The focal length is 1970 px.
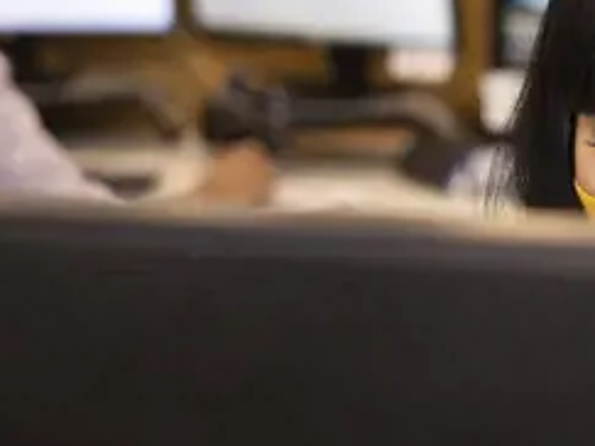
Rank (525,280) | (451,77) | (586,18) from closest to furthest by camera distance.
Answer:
(525,280), (586,18), (451,77)

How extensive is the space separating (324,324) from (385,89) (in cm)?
241

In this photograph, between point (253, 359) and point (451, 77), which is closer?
point (253, 359)

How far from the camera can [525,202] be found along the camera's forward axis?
164 centimetres

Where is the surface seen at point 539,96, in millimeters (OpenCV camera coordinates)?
(190, -99, 1540)

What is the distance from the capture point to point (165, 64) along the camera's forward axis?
334 cm

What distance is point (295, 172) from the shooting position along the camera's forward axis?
9.96 feet

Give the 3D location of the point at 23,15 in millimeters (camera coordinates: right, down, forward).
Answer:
(-450, -341, 3311)

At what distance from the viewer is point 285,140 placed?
3130 mm

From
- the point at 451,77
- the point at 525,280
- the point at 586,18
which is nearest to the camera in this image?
the point at 525,280

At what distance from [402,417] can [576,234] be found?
107 millimetres

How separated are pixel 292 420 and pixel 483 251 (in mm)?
113

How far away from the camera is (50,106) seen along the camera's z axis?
3.31 meters

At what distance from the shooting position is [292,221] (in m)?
0.86

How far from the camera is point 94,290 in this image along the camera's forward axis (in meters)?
0.87

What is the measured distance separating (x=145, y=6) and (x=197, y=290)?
245 cm

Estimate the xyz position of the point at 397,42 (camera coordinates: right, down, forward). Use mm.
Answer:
(159, -285, 3125)

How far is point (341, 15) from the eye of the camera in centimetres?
316

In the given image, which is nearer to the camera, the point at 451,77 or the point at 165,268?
the point at 165,268

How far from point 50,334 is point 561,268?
231 mm

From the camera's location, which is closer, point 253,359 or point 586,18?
point 253,359

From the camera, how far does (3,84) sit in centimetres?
258

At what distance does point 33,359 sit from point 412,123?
7.46ft
